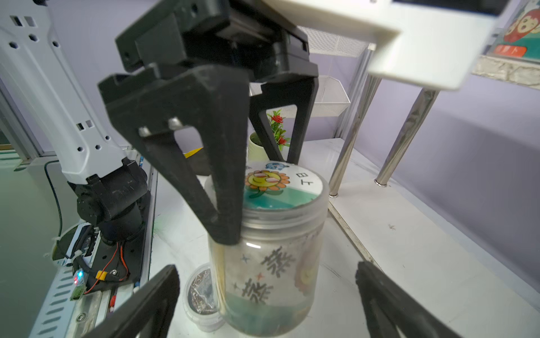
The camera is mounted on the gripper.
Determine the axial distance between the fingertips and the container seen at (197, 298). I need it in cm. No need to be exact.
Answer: Approximately 9 centimetres
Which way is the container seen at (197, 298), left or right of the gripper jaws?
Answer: Left
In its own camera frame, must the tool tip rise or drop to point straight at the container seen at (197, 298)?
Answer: Down
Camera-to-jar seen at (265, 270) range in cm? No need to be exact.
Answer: Approximately 10 centimetres
